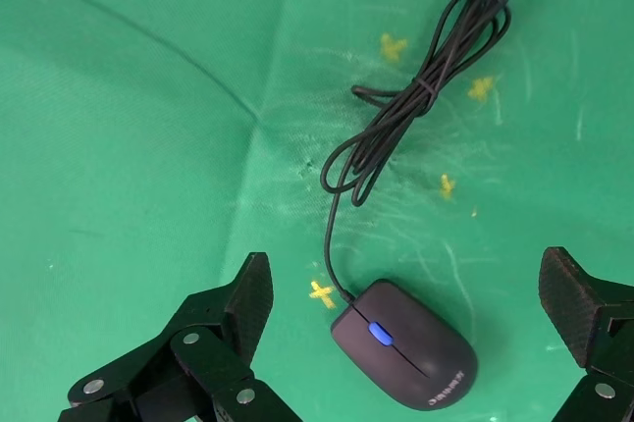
the mouse camera range - 0.276 m.
the mouse width - 0.061 m.
